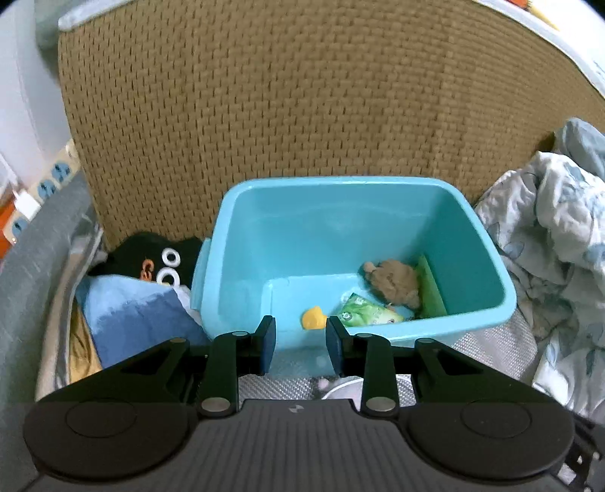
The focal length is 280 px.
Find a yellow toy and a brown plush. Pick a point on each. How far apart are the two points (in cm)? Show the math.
Yellow toy: at (314, 318), depth ≈ 33.5 cm
Brown plush: at (395, 282), depth ≈ 34.4 cm
Difference across the image ≈ 11.2 cm
Depth difference = 34.4 - 33.5 = 0.9 cm
Total distance = √(difference across the image² + depth difference²) = √(11.2² + 0.9²) = 11.2 cm
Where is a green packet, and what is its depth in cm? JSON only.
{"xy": [365, 312], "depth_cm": 30.8}
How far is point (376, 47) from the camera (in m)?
0.271
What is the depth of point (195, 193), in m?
0.381
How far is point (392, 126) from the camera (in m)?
0.340
